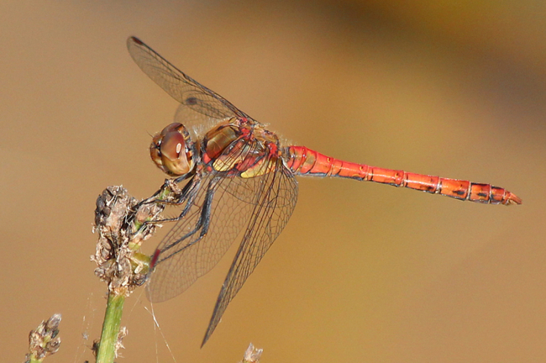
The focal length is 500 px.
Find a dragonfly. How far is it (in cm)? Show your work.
Position in the image: (241, 185)
Edges: (154, 161), (520, 202)
Size in pixels = sqrt((520 - 154)**2 + (202 - 161)**2) = 368 px
True size ~ 4.0 cm
Distance from the camera = focal length * true size / size in pixels = 500 * 4.0 / 368 = 5.4 cm
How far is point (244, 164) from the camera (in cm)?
5.4
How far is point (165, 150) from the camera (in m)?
0.049
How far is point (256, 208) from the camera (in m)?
0.054
